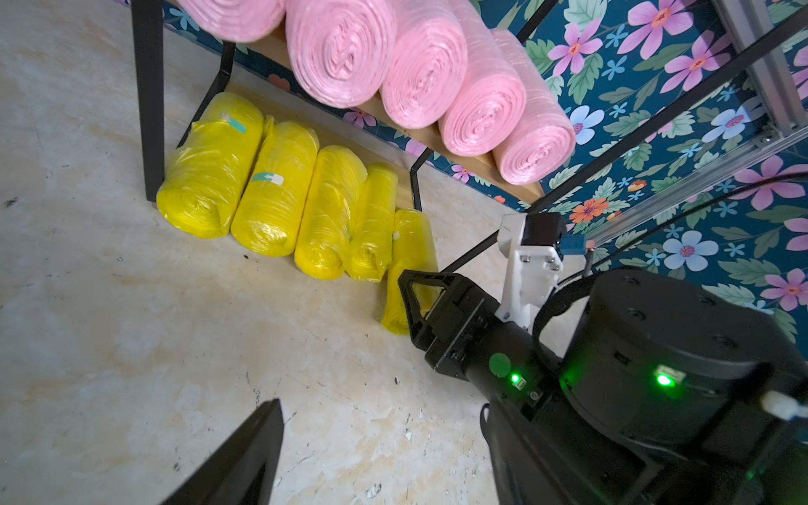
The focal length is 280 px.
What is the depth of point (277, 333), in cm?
24.8
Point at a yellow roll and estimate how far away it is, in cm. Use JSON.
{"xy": [208, 167], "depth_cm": 22.2}
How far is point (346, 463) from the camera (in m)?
0.228
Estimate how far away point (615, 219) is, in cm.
77.0
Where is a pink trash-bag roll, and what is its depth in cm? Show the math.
Location: (481, 118)
Endpoints: (478, 154), (488, 29)
Apparent span = sqrt((488 - 478)^2 + (154 - 29)^2) = 125 px
Real span: about 7.9 cm
Depth = focal length * real span / apparent span = 280 * 7.9 / 125 = 17.7 cm
